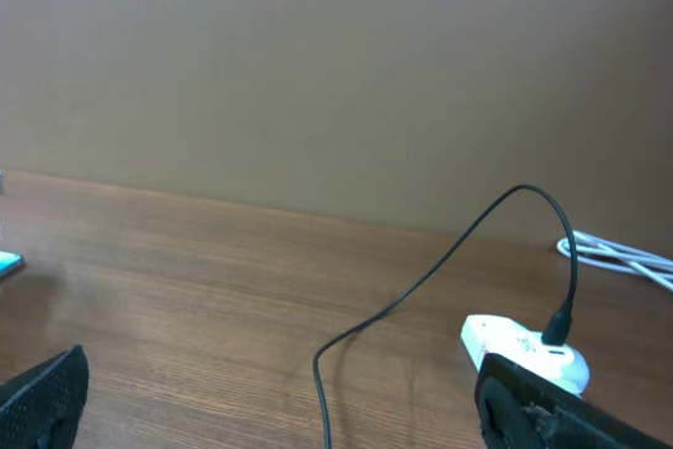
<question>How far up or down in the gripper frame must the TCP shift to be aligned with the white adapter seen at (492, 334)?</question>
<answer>Go 16.1 cm down.</answer>
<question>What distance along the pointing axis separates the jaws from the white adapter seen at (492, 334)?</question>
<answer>The white adapter seen at (492, 334): 20.6 cm.</answer>
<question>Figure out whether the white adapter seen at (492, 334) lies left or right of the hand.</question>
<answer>For the white adapter seen at (492, 334), it's right.</answer>
